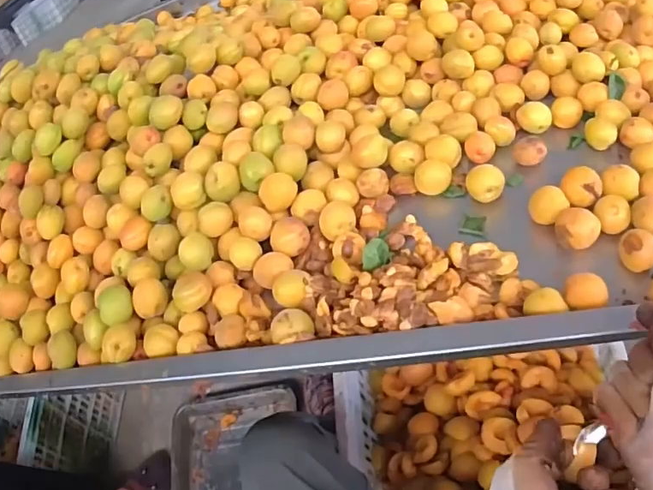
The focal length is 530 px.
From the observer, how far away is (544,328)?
15.61 inches

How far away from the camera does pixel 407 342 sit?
0.44 metres

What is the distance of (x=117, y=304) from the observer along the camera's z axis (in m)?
0.58

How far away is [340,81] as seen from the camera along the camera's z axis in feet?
2.32

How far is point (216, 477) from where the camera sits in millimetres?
943

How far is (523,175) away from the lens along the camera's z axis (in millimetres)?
605

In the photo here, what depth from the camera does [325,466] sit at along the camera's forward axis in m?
0.47

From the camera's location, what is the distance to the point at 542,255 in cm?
56.0

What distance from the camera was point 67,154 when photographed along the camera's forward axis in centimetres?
66.6
